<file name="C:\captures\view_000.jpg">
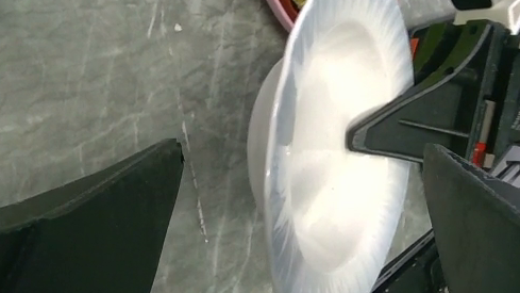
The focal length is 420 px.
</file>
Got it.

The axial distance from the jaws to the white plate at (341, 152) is 2.3 inches.
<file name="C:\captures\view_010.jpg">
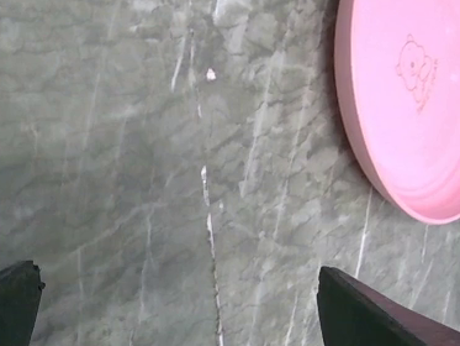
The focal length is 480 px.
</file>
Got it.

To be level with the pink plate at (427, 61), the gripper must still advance 8.2 inches.
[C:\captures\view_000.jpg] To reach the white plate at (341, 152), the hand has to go right.
